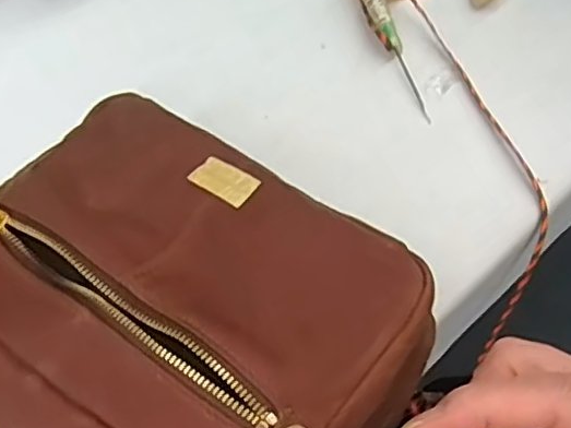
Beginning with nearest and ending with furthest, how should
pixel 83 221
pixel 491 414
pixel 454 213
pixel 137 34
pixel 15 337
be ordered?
pixel 491 414, pixel 15 337, pixel 83 221, pixel 454 213, pixel 137 34

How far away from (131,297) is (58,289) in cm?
2.9

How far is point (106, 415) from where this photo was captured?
222 mm

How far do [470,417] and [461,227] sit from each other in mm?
160

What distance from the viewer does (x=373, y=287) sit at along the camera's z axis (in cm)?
23.9

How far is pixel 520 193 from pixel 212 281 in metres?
0.18

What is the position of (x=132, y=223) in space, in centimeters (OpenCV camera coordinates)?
(-5.9, 0.3, 26.8)

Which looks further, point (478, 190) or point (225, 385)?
point (478, 190)

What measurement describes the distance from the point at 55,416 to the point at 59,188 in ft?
0.32

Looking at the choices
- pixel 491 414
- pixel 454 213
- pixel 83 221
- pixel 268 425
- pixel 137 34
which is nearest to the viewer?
pixel 491 414

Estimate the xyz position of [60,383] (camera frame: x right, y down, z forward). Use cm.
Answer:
(-7.4, 5.6, 23.0)

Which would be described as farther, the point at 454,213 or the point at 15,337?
the point at 454,213

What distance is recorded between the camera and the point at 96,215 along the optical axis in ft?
0.89

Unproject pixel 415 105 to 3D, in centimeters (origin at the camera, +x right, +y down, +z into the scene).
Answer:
(7.4, -6.2, 36.7)

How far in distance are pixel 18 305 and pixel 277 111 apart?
0.593ft

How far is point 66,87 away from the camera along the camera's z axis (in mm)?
431

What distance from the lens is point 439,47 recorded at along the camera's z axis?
0.38 metres

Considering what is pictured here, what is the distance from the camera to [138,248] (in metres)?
0.26

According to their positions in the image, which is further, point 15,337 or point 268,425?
point 15,337

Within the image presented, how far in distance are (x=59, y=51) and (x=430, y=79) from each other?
0.785 feet

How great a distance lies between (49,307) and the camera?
0.814 feet

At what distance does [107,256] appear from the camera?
0.847ft

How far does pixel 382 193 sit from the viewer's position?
13.79 inches
